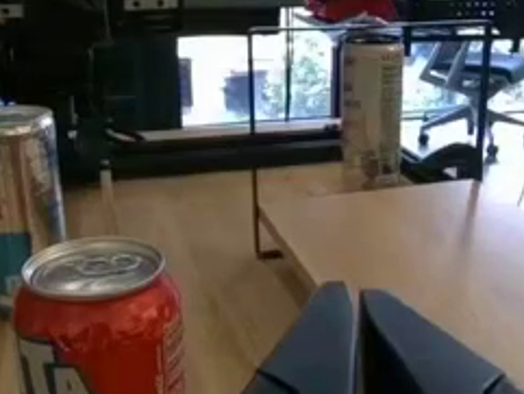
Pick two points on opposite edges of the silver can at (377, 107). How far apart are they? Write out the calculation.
Actual size ≈ 5.6 cm
Endpoints: (340, 107), (401, 108)
Size in pixels = √((401 - 340)² + (108 - 107)²) = 61 px
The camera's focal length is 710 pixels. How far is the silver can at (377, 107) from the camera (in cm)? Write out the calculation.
Distance from the camera = focal length · actual size / size in pixels = 710 · 5.6 / 61 = 65.2 cm
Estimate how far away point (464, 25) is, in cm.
245.8
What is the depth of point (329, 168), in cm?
79.1
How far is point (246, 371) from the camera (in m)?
0.424
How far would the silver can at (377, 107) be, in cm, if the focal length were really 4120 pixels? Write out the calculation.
Distance from the camera = focal length · actual size / size in pixels = 4120 · 5.6 / 61 = 378.2 cm
